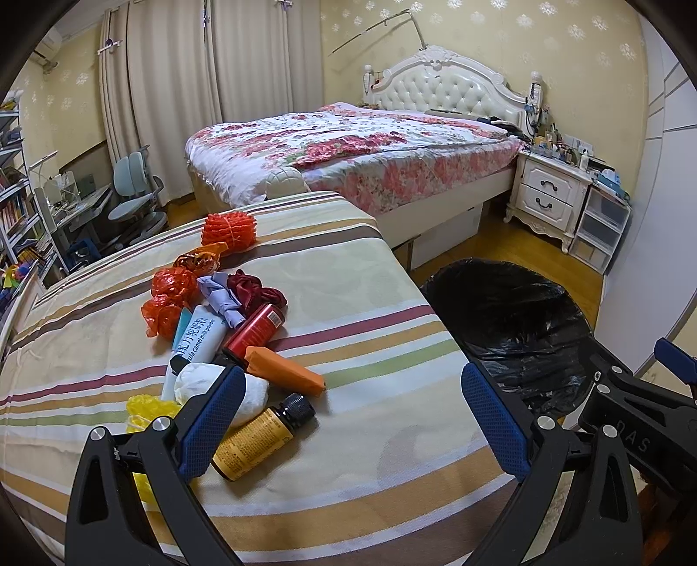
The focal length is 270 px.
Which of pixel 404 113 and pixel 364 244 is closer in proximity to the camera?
pixel 364 244

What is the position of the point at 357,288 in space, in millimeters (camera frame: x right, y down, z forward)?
(5, -4, 248)

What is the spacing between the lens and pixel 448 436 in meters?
0.144

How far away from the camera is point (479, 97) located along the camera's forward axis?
5.038 feet

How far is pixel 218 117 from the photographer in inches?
79.40

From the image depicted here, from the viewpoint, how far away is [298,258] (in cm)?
28.7

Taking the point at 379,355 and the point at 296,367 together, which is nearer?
the point at 296,367

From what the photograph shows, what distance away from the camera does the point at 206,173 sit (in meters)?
0.929

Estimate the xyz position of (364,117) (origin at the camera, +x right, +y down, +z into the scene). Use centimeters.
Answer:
(9.3, -129.3, 166.8)

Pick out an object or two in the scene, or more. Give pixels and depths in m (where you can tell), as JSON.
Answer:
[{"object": "bed", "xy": [370, 153], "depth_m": 0.738}, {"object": "table", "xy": [357, 305], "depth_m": 0.232}, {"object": "grey-blue chair", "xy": [131, 192]}]

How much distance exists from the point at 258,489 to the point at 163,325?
0.526 ft

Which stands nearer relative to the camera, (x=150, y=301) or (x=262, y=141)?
(x=150, y=301)

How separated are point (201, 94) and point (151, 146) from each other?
697mm

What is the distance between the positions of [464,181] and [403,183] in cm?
44.4

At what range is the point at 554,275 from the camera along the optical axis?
1.206m

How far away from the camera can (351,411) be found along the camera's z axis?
0.524 feet

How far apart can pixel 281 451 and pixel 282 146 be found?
87.6cm

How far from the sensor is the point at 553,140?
49.64 inches
